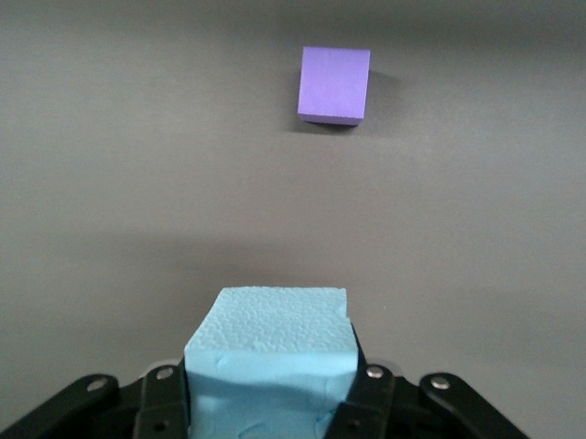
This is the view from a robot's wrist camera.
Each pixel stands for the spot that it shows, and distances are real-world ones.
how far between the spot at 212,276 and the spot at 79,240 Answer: Approximately 6.9 in
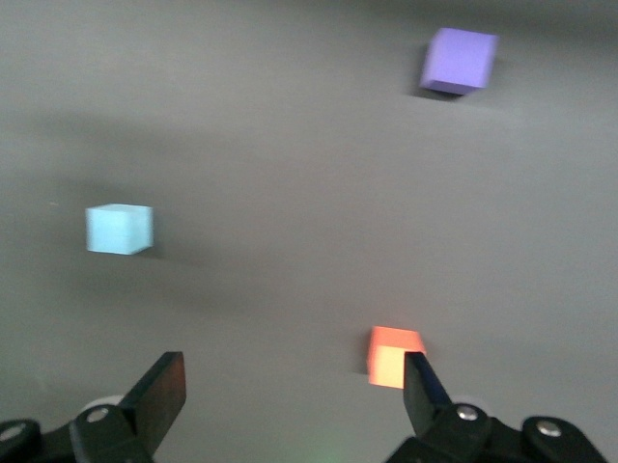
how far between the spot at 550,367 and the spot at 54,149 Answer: Approximately 32.9 in
